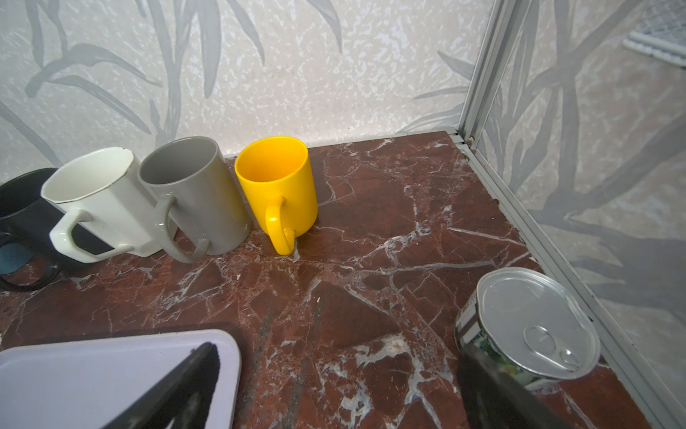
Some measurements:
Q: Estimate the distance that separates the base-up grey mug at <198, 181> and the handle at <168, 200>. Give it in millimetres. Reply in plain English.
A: distance from the base-up grey mug at <198, 181> to the handle at <168, 200> is roughly 32 mm
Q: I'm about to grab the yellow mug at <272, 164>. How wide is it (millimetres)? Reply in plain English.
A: Edge to edge, the yellow mug at <272, 164> spans 74 mm.
